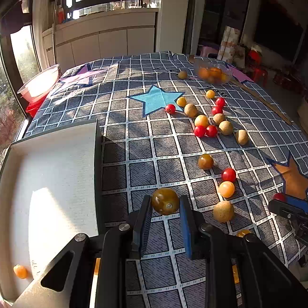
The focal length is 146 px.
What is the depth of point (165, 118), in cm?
26.4
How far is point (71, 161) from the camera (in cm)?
19.2
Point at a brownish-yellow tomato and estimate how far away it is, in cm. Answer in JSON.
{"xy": [165, 201], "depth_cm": 11.0}
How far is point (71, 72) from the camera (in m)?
0.399
